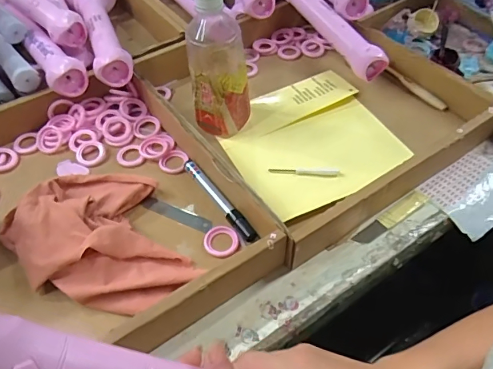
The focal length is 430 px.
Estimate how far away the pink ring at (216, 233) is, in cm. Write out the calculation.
Edge pixels: (203, 241), (240, 241)
True size across the line of sight ≈ 4.0 cm
Apparent size = 240 − 203 = 37 px
Depth = focal length × true size ÷ apparent size = 430 × 4.0 ÷ 37 = 46.5 cm
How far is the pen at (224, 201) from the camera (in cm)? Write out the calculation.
Edge pixels: (187, 160), (254, 241)
True size across the line of sight ≈ 12.3 cm
Apparent size = √((254 − 187)² + (241 − 160)²) = 105 px
Depth = focal length × true size ÷ apparent size = 430 × 12.3 ÷ 105 = 50.4 cm
